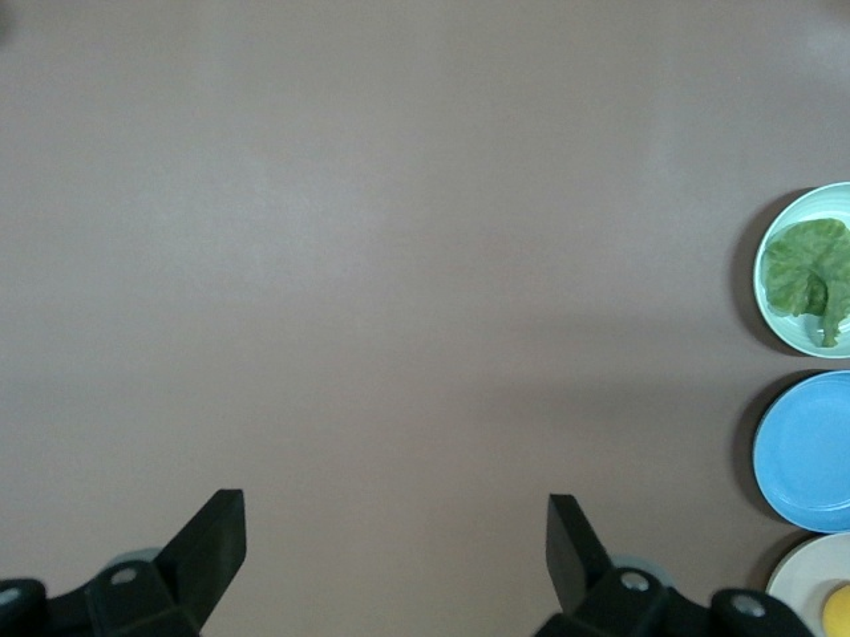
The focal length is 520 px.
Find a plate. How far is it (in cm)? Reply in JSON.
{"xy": [801, 450], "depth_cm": 61.7}
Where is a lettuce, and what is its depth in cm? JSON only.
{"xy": [806, 259], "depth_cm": 58.7}
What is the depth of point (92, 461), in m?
0.636
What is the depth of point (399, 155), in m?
0.592
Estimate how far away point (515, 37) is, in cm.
57.7
